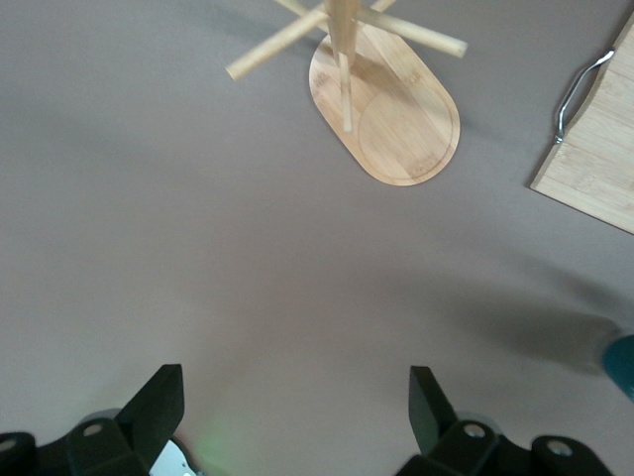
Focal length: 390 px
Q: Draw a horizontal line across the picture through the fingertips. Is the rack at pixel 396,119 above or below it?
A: above
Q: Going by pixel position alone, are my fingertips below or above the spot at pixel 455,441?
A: above
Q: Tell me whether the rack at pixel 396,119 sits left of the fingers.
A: no
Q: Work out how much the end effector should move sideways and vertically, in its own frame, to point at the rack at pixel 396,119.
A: 10.7 cm right, 18.9 cm up
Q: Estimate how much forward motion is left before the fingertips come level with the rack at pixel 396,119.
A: 34.1 cm
